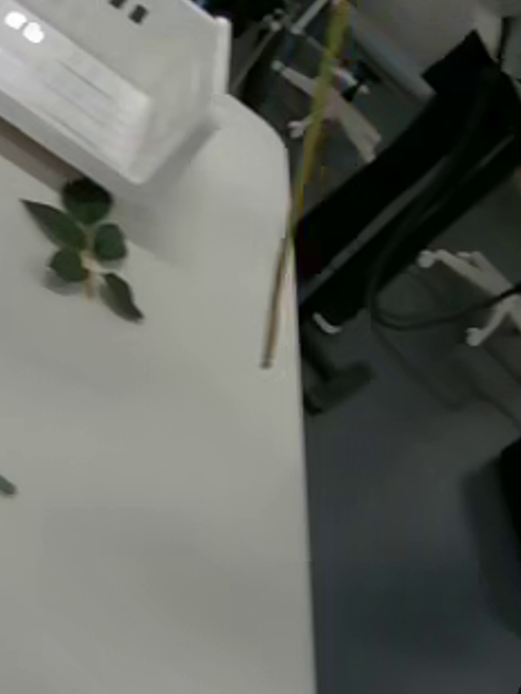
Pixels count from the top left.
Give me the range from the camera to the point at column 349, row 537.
It's 85.5 in away.

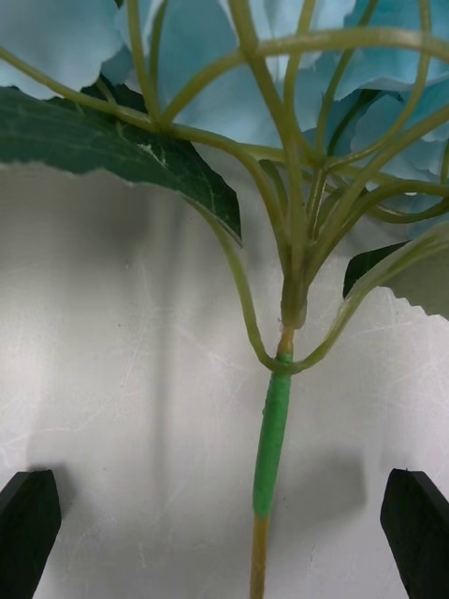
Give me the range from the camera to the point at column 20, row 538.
It's 3.2 in away.

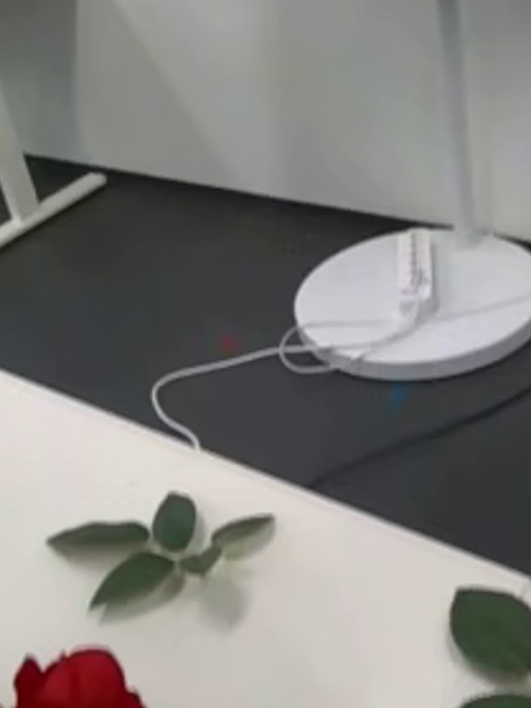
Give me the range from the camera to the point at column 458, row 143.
It's 83.8 in away.

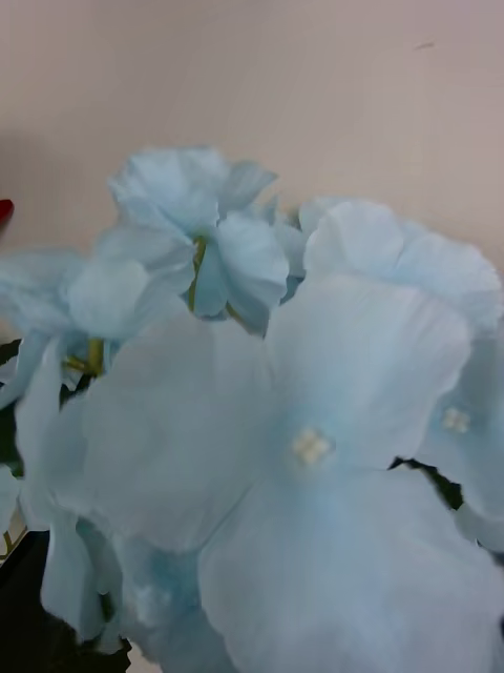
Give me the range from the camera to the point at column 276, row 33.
It's 6.1 in away.

